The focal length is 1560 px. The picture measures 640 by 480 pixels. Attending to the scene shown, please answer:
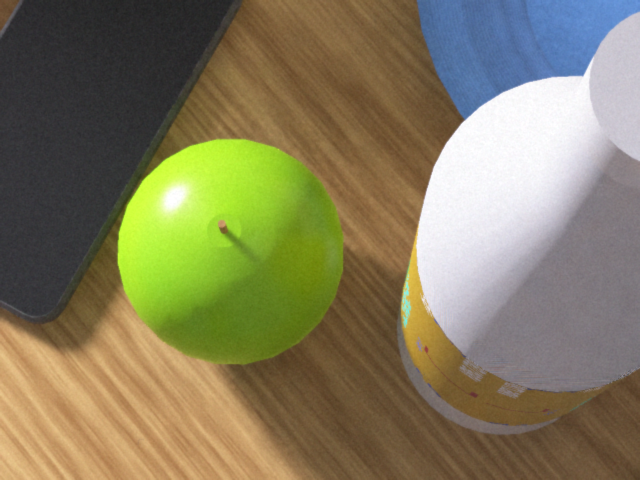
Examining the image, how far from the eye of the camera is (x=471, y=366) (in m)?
0.425

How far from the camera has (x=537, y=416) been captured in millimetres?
489

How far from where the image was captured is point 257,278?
0.505 m

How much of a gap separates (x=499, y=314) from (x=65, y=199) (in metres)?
0.246

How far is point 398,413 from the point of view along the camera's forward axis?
0.563 m

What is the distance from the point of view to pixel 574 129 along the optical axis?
0.296 meters

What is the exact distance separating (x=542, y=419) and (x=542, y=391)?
91mm

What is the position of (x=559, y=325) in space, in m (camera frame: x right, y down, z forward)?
(0.055, 0.020, 0.362)

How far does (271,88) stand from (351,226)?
0.061m

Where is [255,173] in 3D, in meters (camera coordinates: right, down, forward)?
(-0.021, -0.022, 0.514)

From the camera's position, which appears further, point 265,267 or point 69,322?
point 69,322

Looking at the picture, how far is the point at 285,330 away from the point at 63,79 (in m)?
0.138

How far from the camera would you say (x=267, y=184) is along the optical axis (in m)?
0.512

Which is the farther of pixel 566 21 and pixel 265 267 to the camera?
pixel 566 21

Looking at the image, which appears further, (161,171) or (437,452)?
(437,452)

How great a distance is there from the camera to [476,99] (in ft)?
1.868

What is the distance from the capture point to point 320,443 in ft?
1.843

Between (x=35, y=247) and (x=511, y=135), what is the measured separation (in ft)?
0.850

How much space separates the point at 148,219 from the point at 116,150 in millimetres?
70

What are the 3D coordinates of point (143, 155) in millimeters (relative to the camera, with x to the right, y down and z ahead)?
(-65, -31, 575)

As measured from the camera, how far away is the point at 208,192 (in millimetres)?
509
